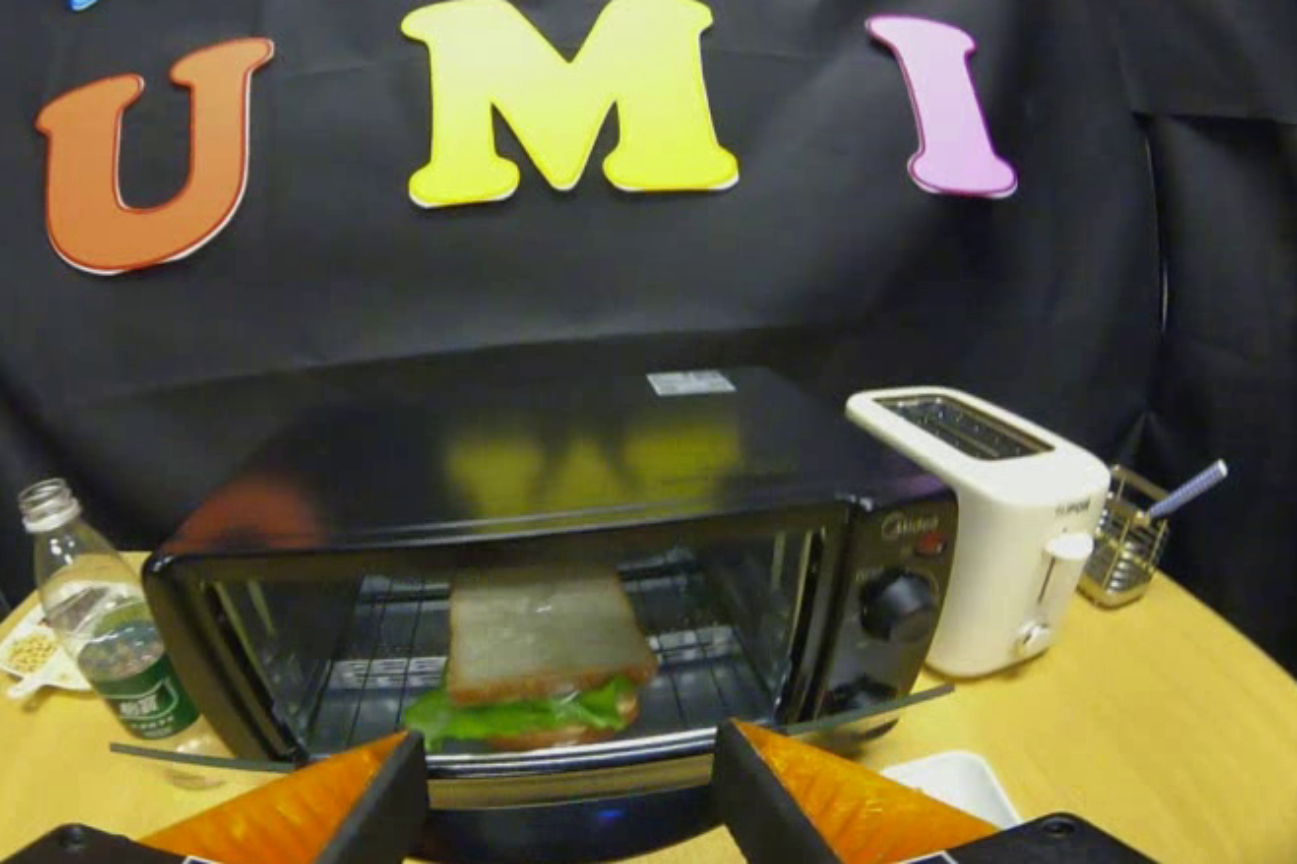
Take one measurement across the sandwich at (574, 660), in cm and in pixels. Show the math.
Physical span ≈ 9.3 cm
Endpoints: (447, 660), (656, 660)
Span in the image = 656 − 447 = 209 px
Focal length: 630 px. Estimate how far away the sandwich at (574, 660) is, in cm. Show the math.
Distance from the camera = focal length × physical span / span in the image = 630 × 9.3 / 209 = 28.0 cm
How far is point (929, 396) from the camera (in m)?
0.417
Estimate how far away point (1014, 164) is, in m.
0.524
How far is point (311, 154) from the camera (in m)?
0.499
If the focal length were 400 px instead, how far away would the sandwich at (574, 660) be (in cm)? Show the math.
Distance from the camera = focal length × physical span / span in the image = 400 × 9.3 / 209 = 17.8 cm
